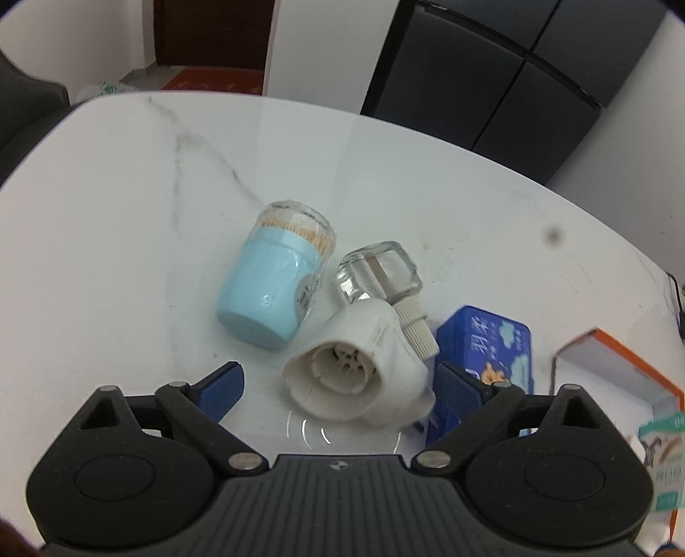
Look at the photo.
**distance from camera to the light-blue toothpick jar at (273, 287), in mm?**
~145 mm.

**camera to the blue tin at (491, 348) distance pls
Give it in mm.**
~168 mm.

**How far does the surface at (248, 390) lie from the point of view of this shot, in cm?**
~15.8 cm.

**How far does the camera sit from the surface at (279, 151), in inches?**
~9.9 in.

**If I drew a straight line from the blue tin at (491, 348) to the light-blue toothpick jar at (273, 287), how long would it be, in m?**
~0.123 m.

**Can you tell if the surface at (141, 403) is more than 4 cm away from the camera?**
Yes.

